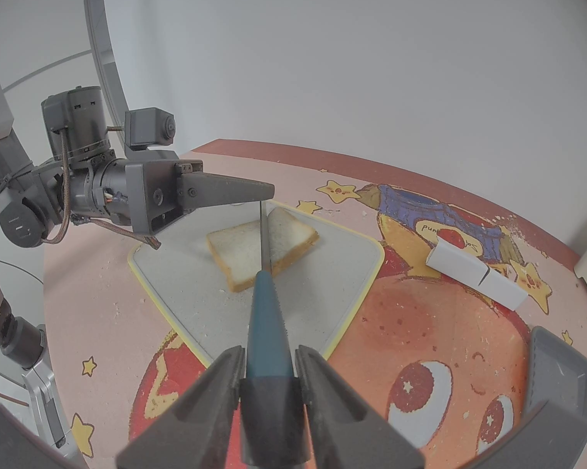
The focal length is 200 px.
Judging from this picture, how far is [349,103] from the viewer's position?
357mm

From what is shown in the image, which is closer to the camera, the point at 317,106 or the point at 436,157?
the point at 436,157

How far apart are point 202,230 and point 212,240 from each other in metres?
0.05

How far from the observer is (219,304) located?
159mm

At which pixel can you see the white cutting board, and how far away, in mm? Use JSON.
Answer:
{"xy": [333, 290], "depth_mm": 169}

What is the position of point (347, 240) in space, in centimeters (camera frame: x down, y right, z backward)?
(0.7, 5.9, -21.6)

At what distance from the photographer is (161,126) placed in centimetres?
12.4

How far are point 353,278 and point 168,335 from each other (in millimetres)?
171

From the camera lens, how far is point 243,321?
0.482ft

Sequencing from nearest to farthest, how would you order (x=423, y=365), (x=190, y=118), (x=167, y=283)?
1. (x=423, y=365)
2. (x=167, y=283)
3. (x=190, y=118)

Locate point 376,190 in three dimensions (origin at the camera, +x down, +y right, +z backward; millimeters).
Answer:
(-71, 134, -308)

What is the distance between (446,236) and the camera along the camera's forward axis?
0.22 m

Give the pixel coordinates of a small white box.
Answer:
[476,271]

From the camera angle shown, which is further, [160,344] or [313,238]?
[313,238]

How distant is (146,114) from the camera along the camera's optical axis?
114 millimetres

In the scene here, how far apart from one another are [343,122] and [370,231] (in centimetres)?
28.1

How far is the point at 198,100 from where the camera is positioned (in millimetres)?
559

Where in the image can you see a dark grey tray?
(558, 367)

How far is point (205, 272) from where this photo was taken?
0.607 feet

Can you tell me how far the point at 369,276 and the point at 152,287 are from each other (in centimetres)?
21.6
